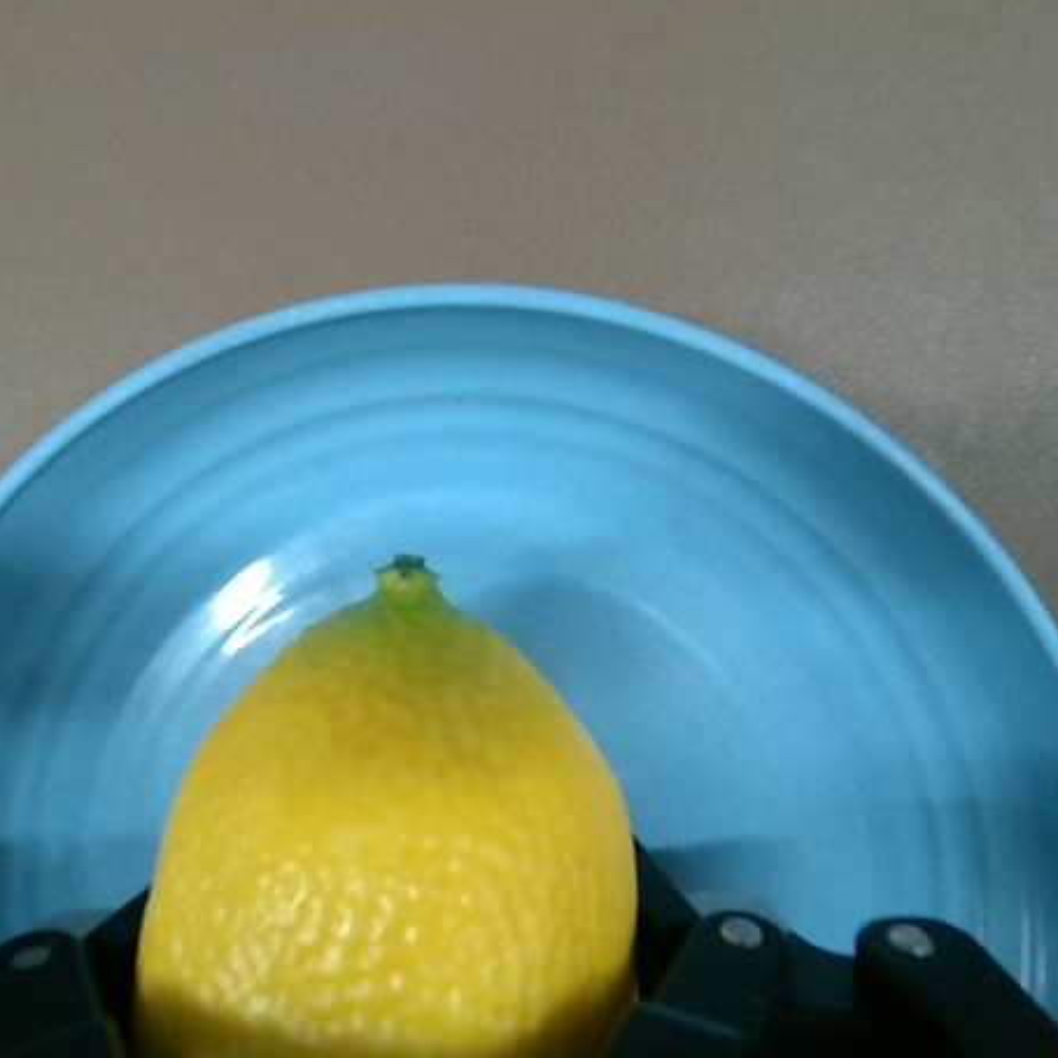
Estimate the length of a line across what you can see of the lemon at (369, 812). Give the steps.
True size ≈ 5.6 cm
Edges: (171, 812), (628, 812)
Size in the image = 628 - 171 = 457 px
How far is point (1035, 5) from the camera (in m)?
0.149
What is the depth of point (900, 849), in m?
0.139
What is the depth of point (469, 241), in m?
0.159
